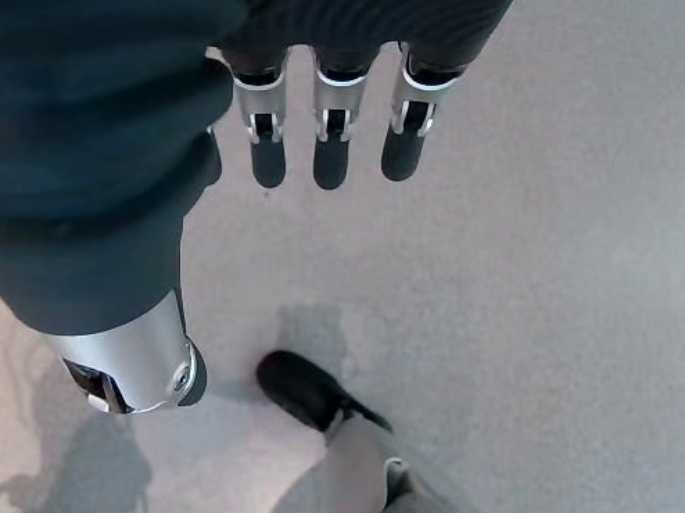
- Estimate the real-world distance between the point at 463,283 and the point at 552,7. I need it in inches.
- Approximately 18.6 inches.
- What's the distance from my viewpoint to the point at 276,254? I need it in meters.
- 0.610 meters, roughly.
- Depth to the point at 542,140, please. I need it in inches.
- Roughly 27.4 inches from the viewpoint.
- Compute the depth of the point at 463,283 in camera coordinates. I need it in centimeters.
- About 63.0 centimeters.
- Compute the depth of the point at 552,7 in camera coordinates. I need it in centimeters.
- Somewhere near 75.3 centimeters.
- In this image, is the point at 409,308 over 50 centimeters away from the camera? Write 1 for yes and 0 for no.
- 1
